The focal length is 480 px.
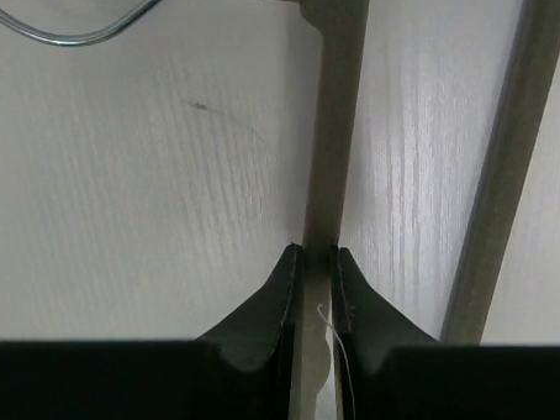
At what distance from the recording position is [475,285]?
17.0 cm

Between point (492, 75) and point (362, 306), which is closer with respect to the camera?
point (362, 306)

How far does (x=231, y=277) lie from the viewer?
0.179 m

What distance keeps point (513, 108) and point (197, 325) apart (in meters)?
0.137

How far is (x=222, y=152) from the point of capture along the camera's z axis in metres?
0.161

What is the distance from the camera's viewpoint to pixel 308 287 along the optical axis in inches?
6.63

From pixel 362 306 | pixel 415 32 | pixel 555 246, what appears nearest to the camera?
pixel 362 306

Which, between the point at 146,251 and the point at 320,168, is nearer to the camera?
the point at 320,168

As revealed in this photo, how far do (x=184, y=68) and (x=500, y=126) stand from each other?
0.334 ft

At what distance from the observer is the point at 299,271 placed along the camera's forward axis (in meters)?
0.125

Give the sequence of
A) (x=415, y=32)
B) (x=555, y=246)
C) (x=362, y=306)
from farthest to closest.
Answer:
(x=555, y=246) > (x=415, y=32) > (x=362, y=306)

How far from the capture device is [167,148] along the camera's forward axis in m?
0.162

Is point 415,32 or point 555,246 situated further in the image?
point 555,246

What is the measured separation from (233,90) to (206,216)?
0.147ft

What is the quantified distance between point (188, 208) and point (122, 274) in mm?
38

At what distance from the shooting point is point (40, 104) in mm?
160

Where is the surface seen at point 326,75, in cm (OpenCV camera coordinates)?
(1.4, -4.1, 14.4)

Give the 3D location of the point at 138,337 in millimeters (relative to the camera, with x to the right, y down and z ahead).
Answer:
(-54, 49, 193)

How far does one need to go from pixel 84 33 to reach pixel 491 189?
13.8 centimetres

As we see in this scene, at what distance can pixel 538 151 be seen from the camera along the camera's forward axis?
15.0 centimetres

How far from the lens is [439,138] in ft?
0.499

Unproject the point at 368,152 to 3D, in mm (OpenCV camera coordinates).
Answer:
(29, -19, 156)

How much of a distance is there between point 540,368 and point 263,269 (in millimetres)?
147
